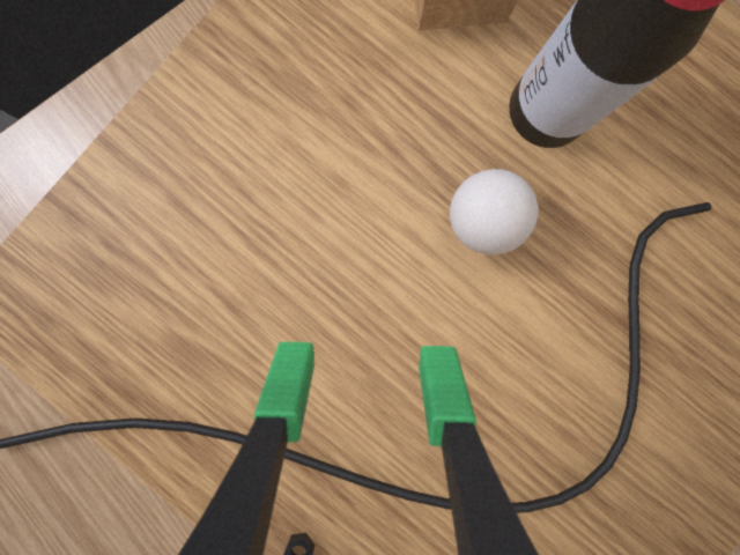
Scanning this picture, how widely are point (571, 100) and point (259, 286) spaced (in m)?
0.165

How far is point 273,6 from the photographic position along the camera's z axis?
22.7cm

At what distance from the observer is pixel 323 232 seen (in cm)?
22.1

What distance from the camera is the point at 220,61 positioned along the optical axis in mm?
225

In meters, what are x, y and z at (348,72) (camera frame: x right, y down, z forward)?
(-0.011, -0.107, 0.226)

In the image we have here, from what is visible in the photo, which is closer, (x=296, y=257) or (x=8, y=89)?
(x=296, y=257)

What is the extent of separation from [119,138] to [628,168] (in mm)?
264

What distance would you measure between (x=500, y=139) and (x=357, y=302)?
11.3cm

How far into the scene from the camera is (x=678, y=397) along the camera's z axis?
0.724 feet

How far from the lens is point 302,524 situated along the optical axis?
214 millimetres

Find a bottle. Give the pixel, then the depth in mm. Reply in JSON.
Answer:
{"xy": [601, 63], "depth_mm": 153}

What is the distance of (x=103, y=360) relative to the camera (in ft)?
0.708

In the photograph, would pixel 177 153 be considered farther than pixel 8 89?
No

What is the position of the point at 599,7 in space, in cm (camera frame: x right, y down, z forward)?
(7.7, -9.0, 14.4)

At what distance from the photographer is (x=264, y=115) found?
224 mm

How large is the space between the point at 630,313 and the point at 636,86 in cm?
11.2

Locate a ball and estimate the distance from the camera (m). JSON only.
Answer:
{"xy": [494, 212], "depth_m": 0.184}

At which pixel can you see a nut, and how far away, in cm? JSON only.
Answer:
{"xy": [300, 541], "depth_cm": 20.6}

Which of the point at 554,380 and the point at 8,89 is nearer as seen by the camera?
the point at 554,380

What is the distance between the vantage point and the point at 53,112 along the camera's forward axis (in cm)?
22.3
